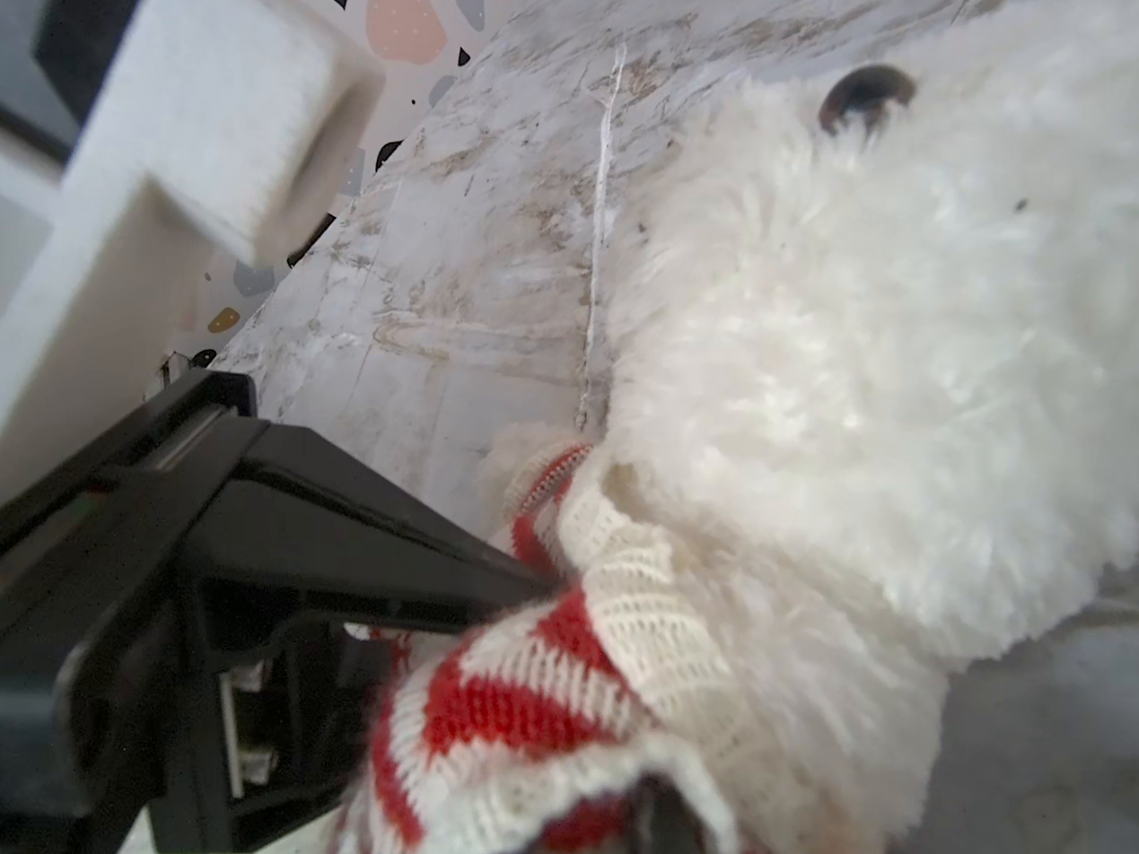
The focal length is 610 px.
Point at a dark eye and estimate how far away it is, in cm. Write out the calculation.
Location: (859, 95)
Edge pixels: (823, 128), (900, 72)
Size in pixels = sqrt((900 - 823)^2 + (128 - 72)^2) = 95 px
Physical size ≈ 1.7 cm
Depth = focal length * physical size / size in pixels = 610 * 1.7 / 95 = 10.9 cm
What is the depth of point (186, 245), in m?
0.087
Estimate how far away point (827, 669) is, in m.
0.091
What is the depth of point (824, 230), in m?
0.105
